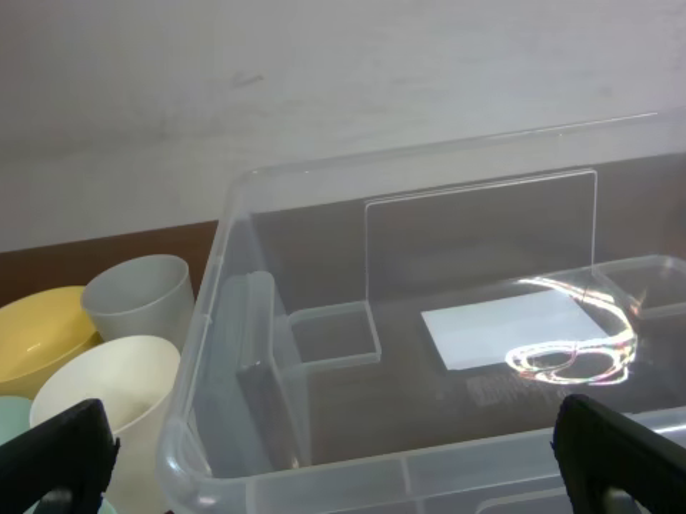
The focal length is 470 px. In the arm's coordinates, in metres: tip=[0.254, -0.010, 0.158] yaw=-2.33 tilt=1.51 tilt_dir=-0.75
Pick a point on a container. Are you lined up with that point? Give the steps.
Container: pixel (480, 214)
Where the gripper would land if lowered straight down: below the picture
Gap right in the picture ≈ 0.103 m
Gap up in the picture ≈ 0.276 m
Picture right, in the arm's axes = (cos(yaw), sin(yaw)) = (cos(-2.33), sin(-2.33)) = (-0.688, -0.725)
Picture up, in the arm's axes = (-sin(yaw), cos(yaw)) = (0.725, -0.688)
Move = gap right × picture right + gap up × picture up = 0.103 × (-0.688, -0.725) + 0.276 × (0.725, -0.688) = (0.129, -0.265) m
Target = tip + move = (0.254, -0.010) + (0.129, -0.265) = (0.383, -0.275) m
Distance to move = √(0.129² + (-0.265)²) = 0.295 m
Lined up (within 0.02 m)? 0.295 ≥ 0.02, so no
